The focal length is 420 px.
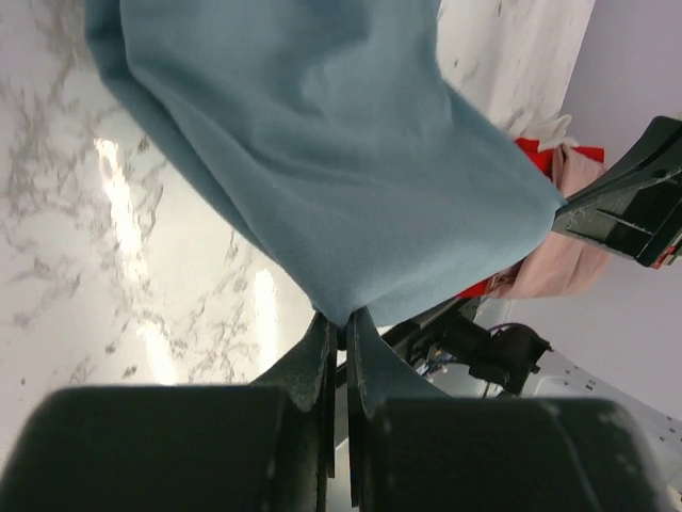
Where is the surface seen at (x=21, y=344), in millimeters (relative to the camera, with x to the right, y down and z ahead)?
(-171, 45, 217)

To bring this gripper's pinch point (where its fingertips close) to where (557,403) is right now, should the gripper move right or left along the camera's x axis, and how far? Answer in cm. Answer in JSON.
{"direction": "right", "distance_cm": 1.9}

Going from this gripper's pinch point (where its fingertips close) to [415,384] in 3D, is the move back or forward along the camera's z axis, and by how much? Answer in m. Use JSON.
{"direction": "back", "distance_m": 0.071}

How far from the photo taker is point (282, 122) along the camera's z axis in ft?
0.665

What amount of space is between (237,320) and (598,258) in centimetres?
56.3

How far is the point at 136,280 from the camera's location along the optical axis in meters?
0.251

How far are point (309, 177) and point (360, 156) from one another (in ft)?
0.147

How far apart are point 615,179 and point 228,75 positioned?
272mm

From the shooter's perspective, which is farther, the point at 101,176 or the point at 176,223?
the point at 176,223

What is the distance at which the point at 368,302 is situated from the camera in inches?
5.51

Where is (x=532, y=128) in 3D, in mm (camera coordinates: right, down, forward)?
(261, -182, 587)

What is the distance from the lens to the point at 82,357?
0.805 feet

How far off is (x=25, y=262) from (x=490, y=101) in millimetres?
463

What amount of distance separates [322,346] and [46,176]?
175mm

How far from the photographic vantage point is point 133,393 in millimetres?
34

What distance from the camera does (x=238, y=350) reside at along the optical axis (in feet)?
1.124

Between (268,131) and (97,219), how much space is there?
10.5 centimetres

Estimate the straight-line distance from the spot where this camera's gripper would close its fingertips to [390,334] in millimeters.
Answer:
415

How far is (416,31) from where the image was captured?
0.282 metres

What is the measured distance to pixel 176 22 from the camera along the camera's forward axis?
18.9 cm

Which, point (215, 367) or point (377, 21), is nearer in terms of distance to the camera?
point (377, 21)

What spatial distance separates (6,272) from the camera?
199 mm

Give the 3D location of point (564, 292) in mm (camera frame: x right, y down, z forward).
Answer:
(337, 54, 644)

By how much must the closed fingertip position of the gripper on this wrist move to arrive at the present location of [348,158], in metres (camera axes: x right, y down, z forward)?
(0.003, -0.070, 0.067)

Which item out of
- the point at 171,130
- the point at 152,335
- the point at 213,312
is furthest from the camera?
the point at 213,312

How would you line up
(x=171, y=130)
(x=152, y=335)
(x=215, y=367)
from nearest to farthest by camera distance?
(x=171, y=130) < (x=152, y=335) < (x=215, y=367)
